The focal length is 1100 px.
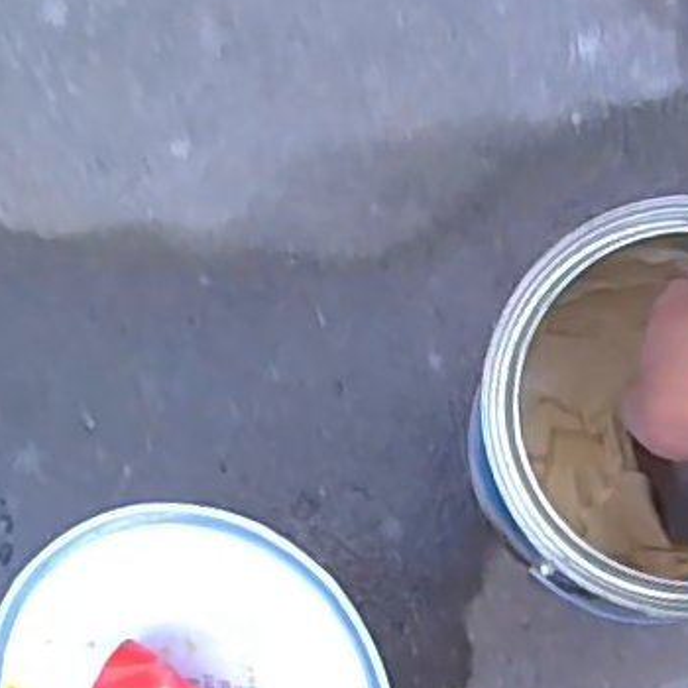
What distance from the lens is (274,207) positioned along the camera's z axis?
1.924 feet

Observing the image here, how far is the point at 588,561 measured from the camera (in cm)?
40.8

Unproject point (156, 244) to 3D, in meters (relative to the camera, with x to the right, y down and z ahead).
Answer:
(-0.095, -0.049, 0.588)

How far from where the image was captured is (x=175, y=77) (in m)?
0.597

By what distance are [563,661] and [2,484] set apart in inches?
11.78

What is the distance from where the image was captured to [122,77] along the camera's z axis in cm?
60.0

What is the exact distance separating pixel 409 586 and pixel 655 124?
27.2 centimetres

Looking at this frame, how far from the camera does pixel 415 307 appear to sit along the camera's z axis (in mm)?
575

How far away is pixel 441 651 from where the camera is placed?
0.543 metres

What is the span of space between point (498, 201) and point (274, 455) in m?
0.176

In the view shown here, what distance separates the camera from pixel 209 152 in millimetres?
592

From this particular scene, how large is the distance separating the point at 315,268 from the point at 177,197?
0.260 ft

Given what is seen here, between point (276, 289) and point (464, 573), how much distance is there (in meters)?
0.175

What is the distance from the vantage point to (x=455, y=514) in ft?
1.822

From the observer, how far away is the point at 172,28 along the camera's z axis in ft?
1.968

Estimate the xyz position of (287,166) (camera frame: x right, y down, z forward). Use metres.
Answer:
(-0.027, -0.090, 0.587)

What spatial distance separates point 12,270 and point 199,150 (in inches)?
4.42

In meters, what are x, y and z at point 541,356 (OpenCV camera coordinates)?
(0.099, 0.006, 0.547)
